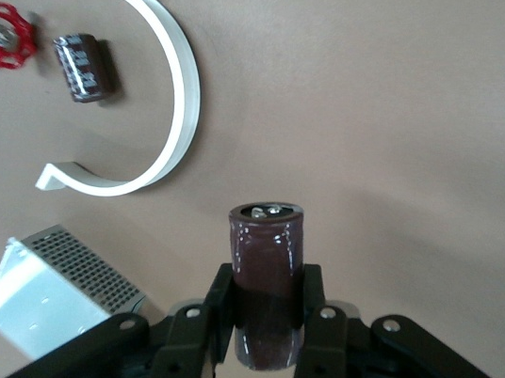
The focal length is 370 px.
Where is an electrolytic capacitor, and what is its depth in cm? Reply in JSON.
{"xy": [268, 250], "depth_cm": 13.5}
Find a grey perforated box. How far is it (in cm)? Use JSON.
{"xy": [54, 288], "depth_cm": 29.8}
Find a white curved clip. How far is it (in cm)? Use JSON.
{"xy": [181, 100], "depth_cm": 25.2}
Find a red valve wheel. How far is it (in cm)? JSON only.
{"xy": [9, 35], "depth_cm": 27.8}
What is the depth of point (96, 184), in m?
0.292
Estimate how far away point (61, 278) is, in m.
0.294
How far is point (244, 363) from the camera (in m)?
0.146
